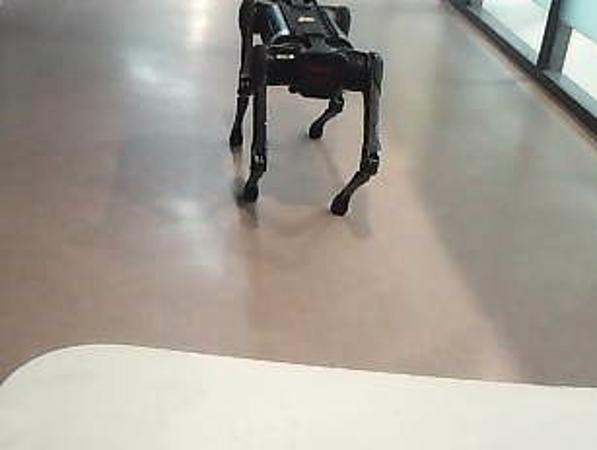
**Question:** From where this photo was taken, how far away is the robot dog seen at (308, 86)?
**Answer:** I'd say 2.090 metres.

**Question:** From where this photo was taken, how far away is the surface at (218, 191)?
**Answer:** I'd say 2.347 metres.

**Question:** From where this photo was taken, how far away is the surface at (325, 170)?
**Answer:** I'd say 2.554 metres.

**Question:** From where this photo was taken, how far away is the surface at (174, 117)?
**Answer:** I'd say 2.809 metres.

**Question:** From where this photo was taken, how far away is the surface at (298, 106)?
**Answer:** I'd say 3.014 metres.

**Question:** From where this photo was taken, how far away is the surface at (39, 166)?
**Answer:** I'd say 2.374 metres.

